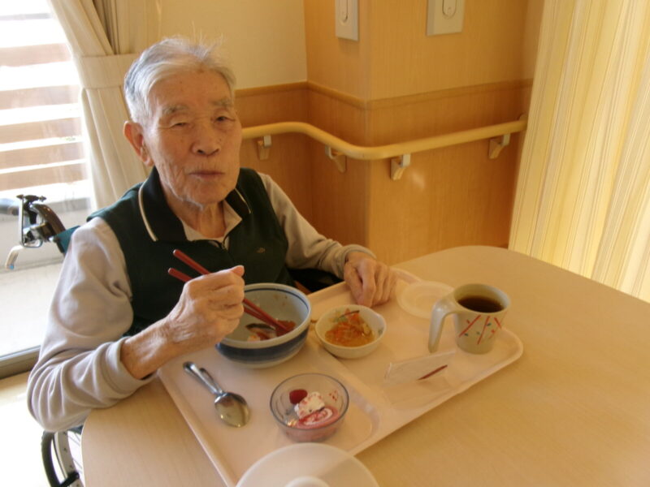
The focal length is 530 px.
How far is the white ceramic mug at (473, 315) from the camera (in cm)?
78.7
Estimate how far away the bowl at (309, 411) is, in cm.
65.1
